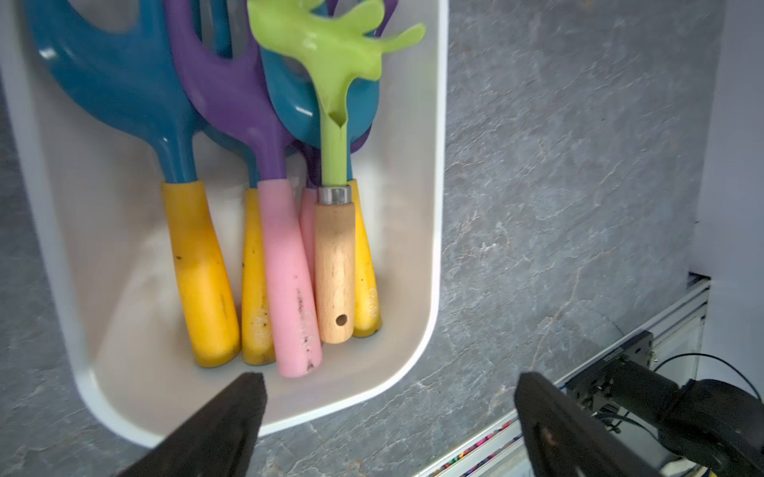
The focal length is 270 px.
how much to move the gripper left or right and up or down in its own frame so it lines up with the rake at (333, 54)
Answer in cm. To line the gripper up with the rake at (333, 54) in its own frame, it should move 2.2 centimetres left and 10.1 centimetres up.
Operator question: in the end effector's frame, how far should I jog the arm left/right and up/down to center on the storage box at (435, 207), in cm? It's 2.9 centimetres right and 3.2 centimetres up in the gripper's frame.
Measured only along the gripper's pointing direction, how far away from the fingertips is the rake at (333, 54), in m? The rake at (333, 54): 0.074 metres.
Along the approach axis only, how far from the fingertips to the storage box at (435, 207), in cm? About 8.2 centimetres.
